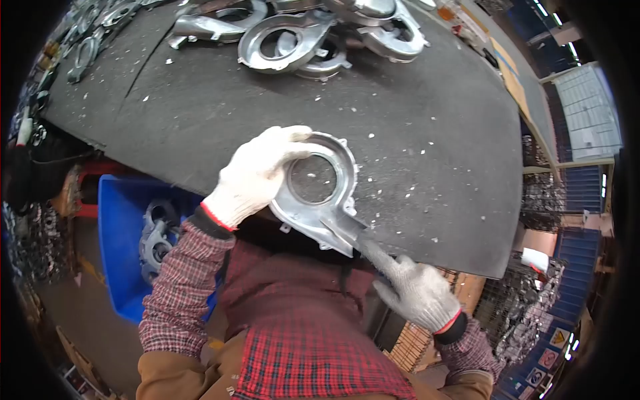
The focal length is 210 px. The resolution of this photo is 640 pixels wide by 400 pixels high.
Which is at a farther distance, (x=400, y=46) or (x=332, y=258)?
(x=332, y=258)

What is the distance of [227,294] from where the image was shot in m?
0.436

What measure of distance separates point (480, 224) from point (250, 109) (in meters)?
0.613

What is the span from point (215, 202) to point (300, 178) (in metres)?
0.143

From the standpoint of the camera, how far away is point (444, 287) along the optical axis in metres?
0.252

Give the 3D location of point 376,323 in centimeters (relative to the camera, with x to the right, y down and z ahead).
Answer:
(39.9, 80.3, 112.1)

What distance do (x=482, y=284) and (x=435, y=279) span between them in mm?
1750

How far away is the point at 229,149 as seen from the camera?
0.318 m

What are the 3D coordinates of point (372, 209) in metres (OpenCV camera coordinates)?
(0.104, 0.017, 0.363)

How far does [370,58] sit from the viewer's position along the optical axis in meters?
0.364

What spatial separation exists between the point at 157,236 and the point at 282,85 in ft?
2.334

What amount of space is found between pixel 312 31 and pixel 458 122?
417 mm

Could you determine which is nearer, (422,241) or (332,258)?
(422,241)

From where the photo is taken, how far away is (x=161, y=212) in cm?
66.8

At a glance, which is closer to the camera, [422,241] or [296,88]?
[296,88]

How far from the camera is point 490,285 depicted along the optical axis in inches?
49.10

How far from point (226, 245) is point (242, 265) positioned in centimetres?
23.2

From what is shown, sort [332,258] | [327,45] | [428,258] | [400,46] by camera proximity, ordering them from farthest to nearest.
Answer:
1. [332,258]
2. [428,258]
3. [327,45]
4. [400,46]

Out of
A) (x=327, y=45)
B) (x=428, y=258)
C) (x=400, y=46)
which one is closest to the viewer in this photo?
(x=400, y=46)

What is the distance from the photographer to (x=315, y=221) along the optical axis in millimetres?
339

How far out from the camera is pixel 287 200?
0.336 m

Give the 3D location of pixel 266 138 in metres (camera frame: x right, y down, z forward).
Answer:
(-0.072, -0.092, 0.292)

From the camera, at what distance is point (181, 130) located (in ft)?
0.989
